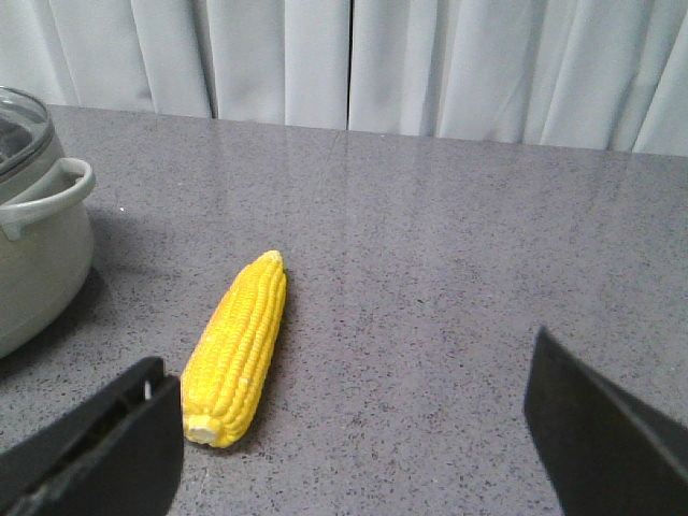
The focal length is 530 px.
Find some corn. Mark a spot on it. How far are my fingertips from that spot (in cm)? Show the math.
Where the fingertips would meet: pixel (354, 391), depth ≈ 11.7 cm
Corn: pixel (223, 376), depth ≈ 31.9 cm
Ahead = object depth − fingertip depth = 31.9 − 11.7 = 20.2 cm
Right of the fingertips ≈ -7.4 cm
Down from the fingertips ≈ 4.7 cm
Total distance = √(ahead² + right² + down²) = √(20.2² + (-7.4)² + 4.7²) = 22.0 cm
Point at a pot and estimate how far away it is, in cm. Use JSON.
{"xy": [46, 235], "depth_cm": 36.3}
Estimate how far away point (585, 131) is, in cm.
71.7
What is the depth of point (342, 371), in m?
0.39
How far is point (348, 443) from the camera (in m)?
0.34
